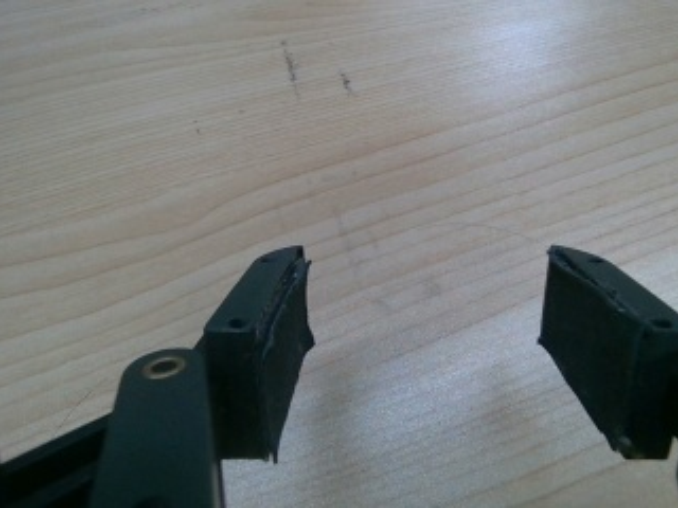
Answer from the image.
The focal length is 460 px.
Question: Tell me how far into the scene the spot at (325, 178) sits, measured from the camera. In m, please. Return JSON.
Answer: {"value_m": 0.17}

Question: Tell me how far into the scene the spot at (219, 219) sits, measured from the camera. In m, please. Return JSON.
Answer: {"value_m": 0.16}

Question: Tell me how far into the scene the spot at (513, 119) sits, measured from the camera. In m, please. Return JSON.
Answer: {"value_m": 0.17}

